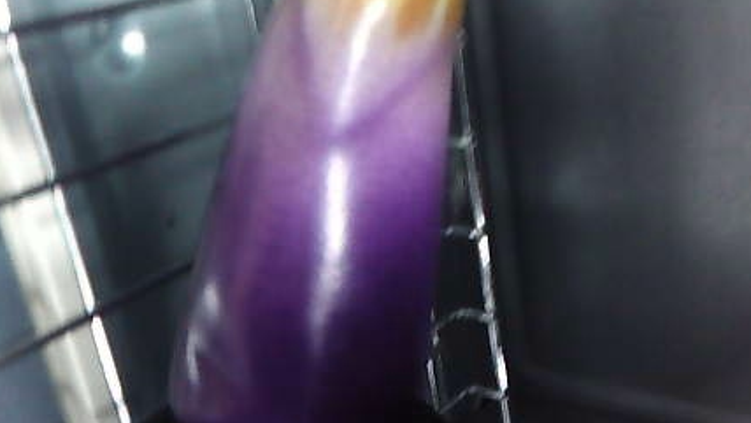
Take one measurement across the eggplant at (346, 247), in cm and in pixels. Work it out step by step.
Actual size ≈ 3.1 cm
Edge pixels: (204, 235), (436, 255)
Apparent size = √((436 - 204)² + (255 - 235)²) = 233 px
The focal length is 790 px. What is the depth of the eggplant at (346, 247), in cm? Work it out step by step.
Depth = focal length · actual size / apparent size = 790 · 3.1 / 233 = 10.5 cm
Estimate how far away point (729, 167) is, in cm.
22.5
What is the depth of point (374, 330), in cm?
9.9
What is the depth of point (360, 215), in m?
0.096
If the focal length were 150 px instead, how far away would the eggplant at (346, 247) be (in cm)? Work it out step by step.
Depth = focal length · actual size / apparent size = 150 · 3.1 / 233 = 2.0 cm
